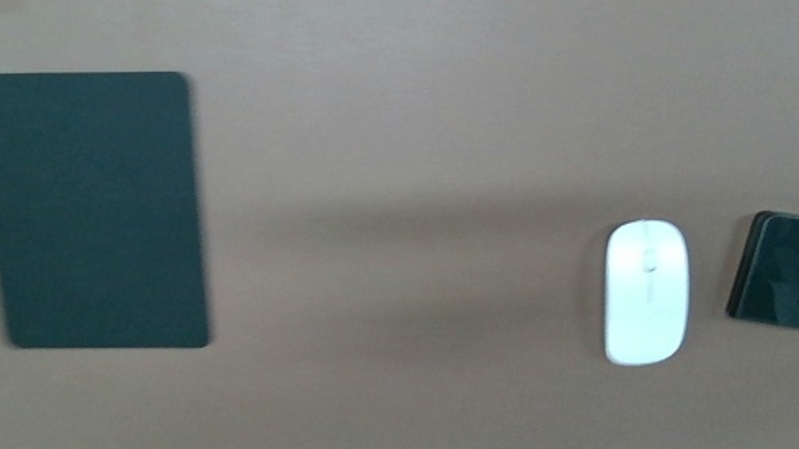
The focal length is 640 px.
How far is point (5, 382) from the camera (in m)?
0.501
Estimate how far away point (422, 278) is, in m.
0.479
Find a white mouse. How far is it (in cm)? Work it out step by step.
Location: (647, 262)
Endpoints: (647, 221), (647, 363)
Apparent span = 363 - 221 = 142 px
True span: about 11.0 cm
Depth = focal length * true span / apparent span = 640 * 11.0 / 142 = 49.6 cm
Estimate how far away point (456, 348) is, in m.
0.494
